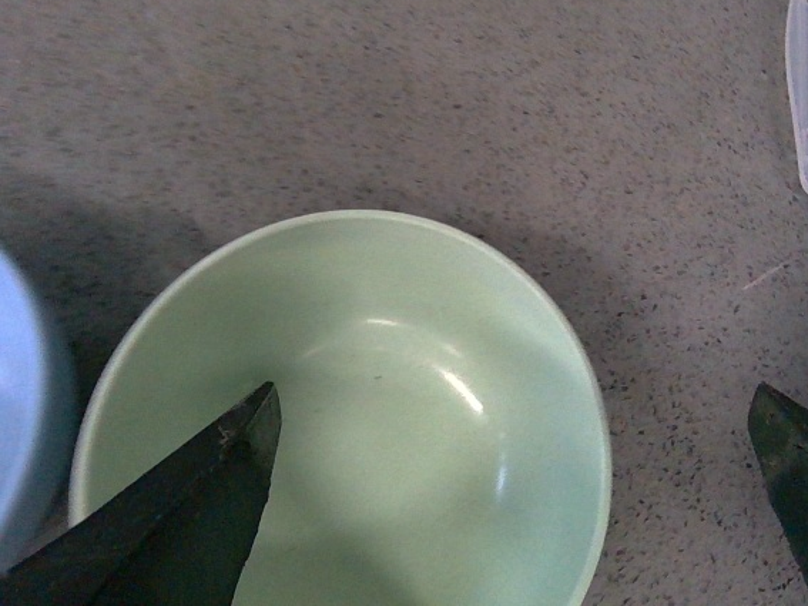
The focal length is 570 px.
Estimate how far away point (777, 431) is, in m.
0.092
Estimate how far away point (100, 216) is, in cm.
20.3
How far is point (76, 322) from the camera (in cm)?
18.8
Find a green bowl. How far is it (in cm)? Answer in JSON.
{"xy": [442, 476], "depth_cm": 18.4}
